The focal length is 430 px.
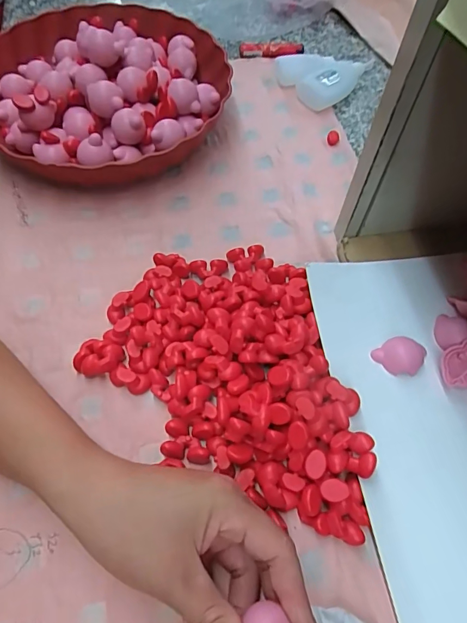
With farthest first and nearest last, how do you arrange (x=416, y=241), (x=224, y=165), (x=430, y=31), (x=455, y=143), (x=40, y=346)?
1. (x=224, y=165)
2. (x=416, y=241)
3. (x=40, y=346)
4. (x=455, y=143)
5. (x=430, y=31)

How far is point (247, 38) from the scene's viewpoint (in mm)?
501

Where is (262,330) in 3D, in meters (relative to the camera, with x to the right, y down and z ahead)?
(0.020, 0.013, 0.296)

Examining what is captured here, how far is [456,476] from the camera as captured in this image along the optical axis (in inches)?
10.81

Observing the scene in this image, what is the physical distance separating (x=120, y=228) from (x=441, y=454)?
30.3 centimetres

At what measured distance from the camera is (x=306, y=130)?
434 millimetres

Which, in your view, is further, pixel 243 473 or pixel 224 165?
pixel 224 165

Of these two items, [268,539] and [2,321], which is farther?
[2,321]

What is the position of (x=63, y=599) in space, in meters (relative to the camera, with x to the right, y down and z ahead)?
(-0.098, 0.165, 0.245)

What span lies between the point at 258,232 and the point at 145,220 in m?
0.10

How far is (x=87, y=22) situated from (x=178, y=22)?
0.09 meters

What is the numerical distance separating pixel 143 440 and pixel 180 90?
0.30 metres

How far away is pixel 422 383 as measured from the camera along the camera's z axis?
29.4 cm

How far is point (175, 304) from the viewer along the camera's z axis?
309 millimetres

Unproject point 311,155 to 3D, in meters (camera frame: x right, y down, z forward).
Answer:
(0.076, -0.154, 0.421)

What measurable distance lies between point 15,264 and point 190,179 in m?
0.17

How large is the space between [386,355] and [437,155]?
142mm

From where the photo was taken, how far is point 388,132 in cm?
26.8

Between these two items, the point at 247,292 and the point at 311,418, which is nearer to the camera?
the point at 311,418

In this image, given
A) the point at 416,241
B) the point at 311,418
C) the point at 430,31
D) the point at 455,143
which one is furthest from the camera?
the point at 416,241

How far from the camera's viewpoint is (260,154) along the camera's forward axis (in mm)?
423

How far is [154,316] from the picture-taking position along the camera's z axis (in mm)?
320

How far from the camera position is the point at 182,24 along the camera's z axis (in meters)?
0.45
